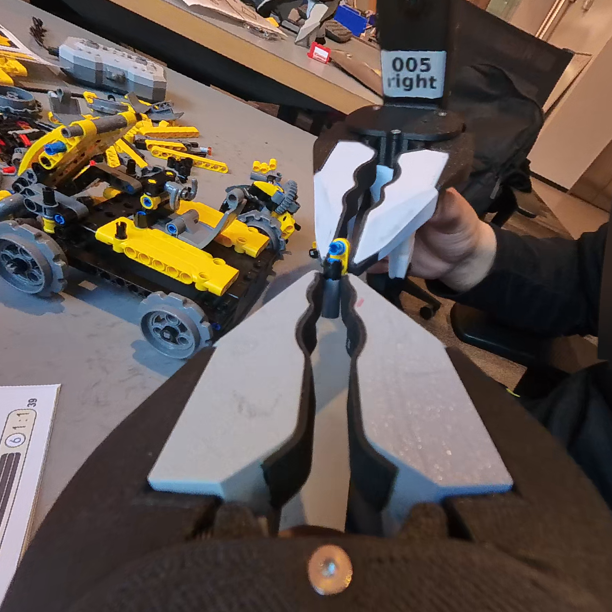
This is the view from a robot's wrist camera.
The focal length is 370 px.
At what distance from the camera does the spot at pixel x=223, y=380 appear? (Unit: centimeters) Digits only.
8.6
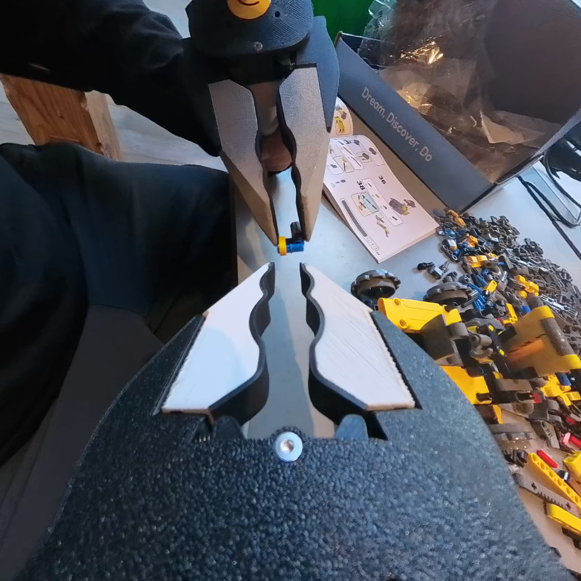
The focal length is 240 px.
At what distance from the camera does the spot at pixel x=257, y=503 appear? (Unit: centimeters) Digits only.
4.4
